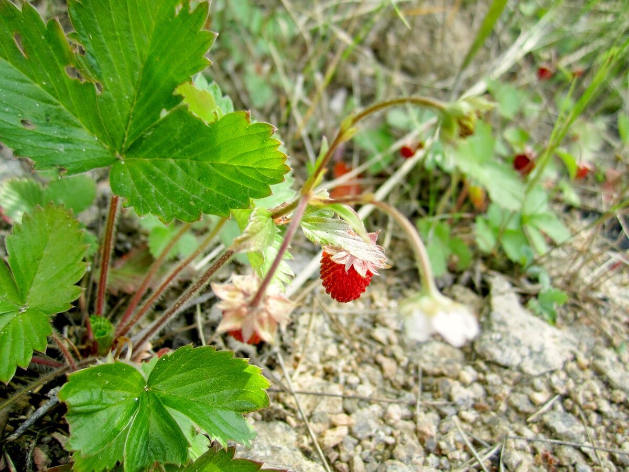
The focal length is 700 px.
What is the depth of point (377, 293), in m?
0.23
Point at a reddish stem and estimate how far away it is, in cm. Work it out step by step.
Pixel: (106, 257)
Endpoints: (90, 339), (114, 195)
Size in pixels = sqrt((114 - 90)**2 + (339 - 195)**2) = 146 px
True size ~ 3.6 cm
Depth = focal length * true size / size in pixels = 700 * 3.6 / 146 = 17.3 cm
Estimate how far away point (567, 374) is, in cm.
20.1
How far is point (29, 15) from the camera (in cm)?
15.0
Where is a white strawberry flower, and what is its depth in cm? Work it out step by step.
Pixel: (437, 318)
Endpoints: (399, 307), (478, 330)
Size in pixels = sqrt((478 - 399)**2 + (330 - 307)**2) = 82 px
True size ~ 1.8 cm
Depth = focal length * true size / size in pixels = 700 * 1.8 / 82 = 15.4 cm
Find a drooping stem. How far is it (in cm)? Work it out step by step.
Pixel: (353, 122)
Endpoints: (273, 213), (427, 97)
Size in pixels = sqrt((427 - 273)**2 + (213 - 97)**2) = 193 px
True size ~ 3.9 cm
Depth = focal length * true size / size in pixels = 700 * 3.9 / 193 = 14.1 cm
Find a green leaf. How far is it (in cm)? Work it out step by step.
Pixel: (198, 167)
Endpoints: (111, 180), (283, 154)
Size in pixels = sqrt((283 - 111)**2 + (180 - 154)**2) = 174 px
True size ~ 3.9 cm
Depth = focal length * true size / size in pixels = 700 * 3.9 / 174 = 15.7 cm
